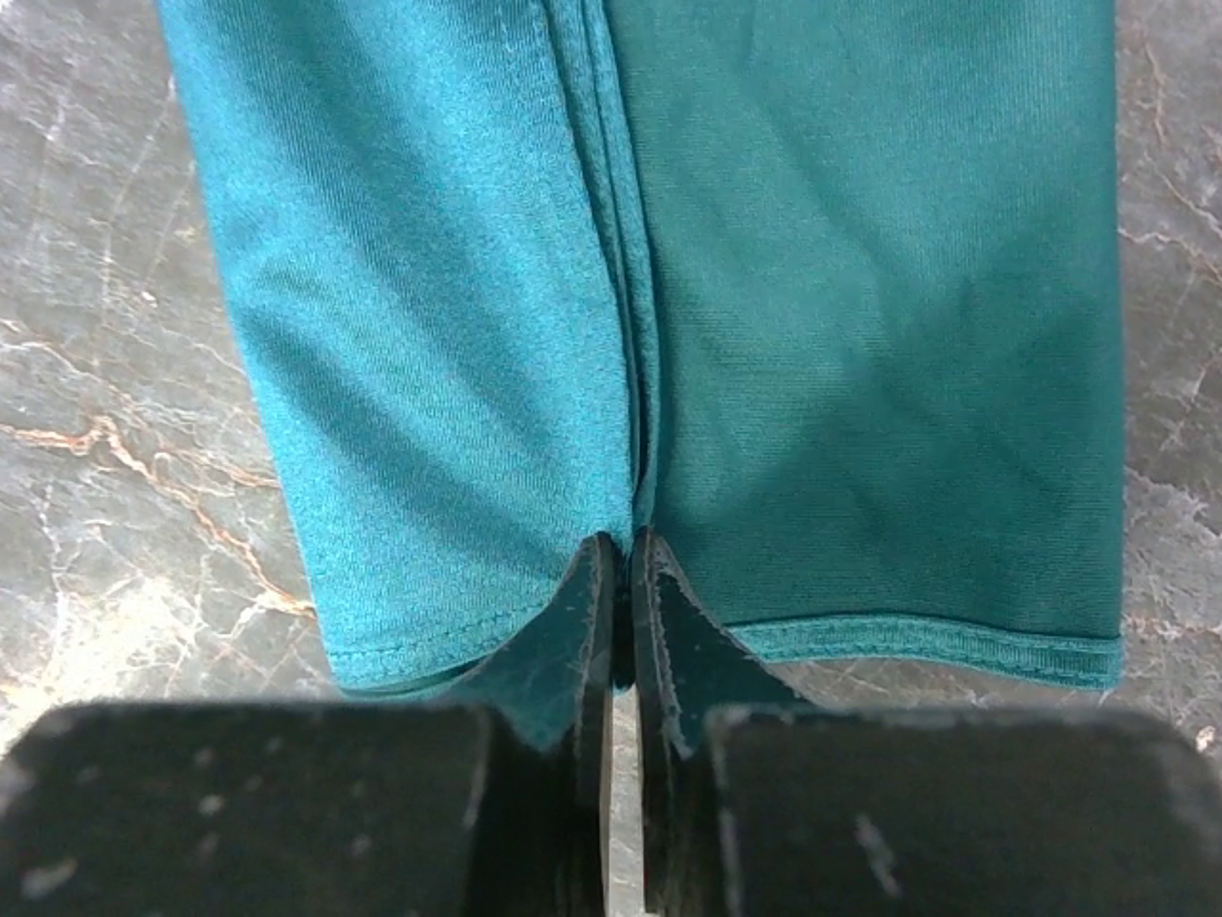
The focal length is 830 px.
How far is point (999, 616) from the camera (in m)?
0.15
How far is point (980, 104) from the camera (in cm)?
13.6
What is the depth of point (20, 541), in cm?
17.4
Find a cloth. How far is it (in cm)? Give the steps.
Position in the image: (671, 253)
Edge pixels: (242, 345), (1118, 339)
Apparent size = √((1118 - 242)² + (345 - 339)²) = 876 px
True size ≈ 15.3 cm
Distance from the camera = focal length × true size / apparent size = 830 × 15.3 / 876 = 14.5 cm
